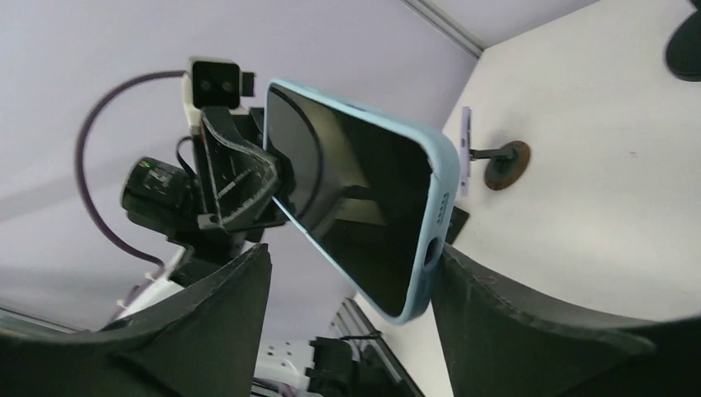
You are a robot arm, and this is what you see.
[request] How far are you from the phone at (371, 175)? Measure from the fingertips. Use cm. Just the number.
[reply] 3.3
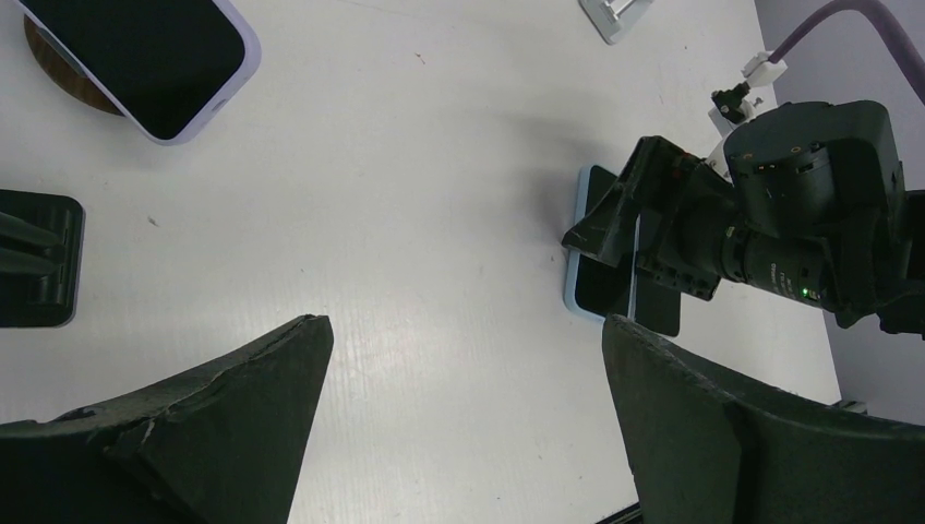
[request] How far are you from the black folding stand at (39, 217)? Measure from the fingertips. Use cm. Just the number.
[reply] 23.8
